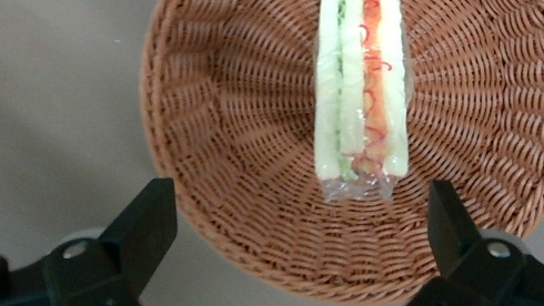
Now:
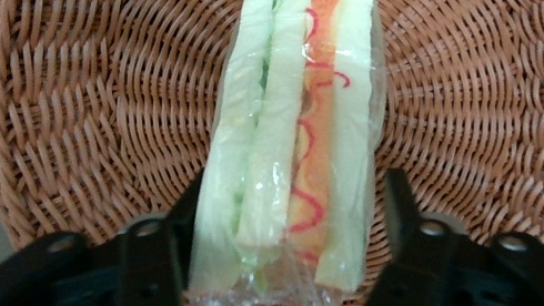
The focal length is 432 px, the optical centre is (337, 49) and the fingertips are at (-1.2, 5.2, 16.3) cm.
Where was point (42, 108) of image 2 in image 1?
[179, 97]
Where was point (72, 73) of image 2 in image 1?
[195, 74]
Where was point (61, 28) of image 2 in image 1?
[190, 43]
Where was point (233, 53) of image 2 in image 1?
[320, 53]
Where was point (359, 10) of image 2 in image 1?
[393, 24]
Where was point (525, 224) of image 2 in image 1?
[508, 164]
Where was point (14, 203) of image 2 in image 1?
[168, 160]
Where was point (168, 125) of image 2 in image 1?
[257, 108]
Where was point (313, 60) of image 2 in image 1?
[369, 55]
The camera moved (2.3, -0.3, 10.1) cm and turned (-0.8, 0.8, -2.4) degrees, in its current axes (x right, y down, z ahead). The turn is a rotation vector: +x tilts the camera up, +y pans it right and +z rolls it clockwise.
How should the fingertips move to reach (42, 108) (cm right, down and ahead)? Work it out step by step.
In image 1: (179, 97)
Lens distortion: small
Without the rotation = (179, 97) rotated by (0.8, -0.8, 2.4) degrees = (171, 84)
Parallax in x = 171 - 42 = 129 px
Pixels from centre = 171 - 337 = -166 px
Depth = (focal length * move right - pixels from centre * move ahead) / parallax = (432 * 2.3 - (-166) * 10.1) / 129 = (993.6 - (-1676.6)) / 129 = 2670.2 / 129 = 20.7 cm
Right of the camera: about -14.3 cm
Down from the camera: about 2.9 cm
Offset = (right, down, depth) - fingertips = (-14.3, 2.9, 20.7) - (-1.2, 5.2, 16.3) = (-13.1, -2.3, 4.4) cm
Between the fingers? no
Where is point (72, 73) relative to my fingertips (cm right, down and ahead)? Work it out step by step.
In image 1: (195, 74)
Lens distortion: small
Without the rotation = (195, 74) rotated by (0.8, -0.8, 2.4) degrees = (188, 62)
Parallax in x = 188 - 72 = 116 px
Pixels from centre = 188 - 337 = -149 px
Depth = (focal length * move right - pixels from centre * move ahead) / parallax = (432 * 2.3 - (-149) * 10.1) / 116 = (993.6 - (-1504.9)) / 116 = 2498.5 / 116 = 21.5 cm
Right of the camera = (x - centre x) * depth / focal length = (72 - 337) * 21.5 / 432 = -13.2 cm
Down from the camera = (y - centre y) * depth / focal length = (73 - 49) * 21.5 / 432 = 1.2 cm
Offset = (right, down, depth) - fingertips = (-13.2, 1.2, 21.5) - (-1.2, 5.2, 16.3) = (-12.0, -4.0, 5.2) cm
Between the fingers? no
